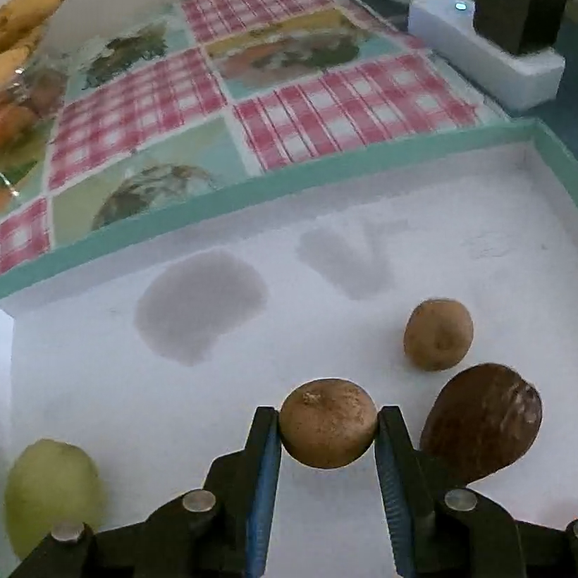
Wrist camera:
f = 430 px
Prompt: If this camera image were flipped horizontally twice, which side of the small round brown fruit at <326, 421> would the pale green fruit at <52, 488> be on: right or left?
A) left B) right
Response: A) left

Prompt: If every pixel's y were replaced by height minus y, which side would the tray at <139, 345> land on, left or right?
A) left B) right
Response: A) left

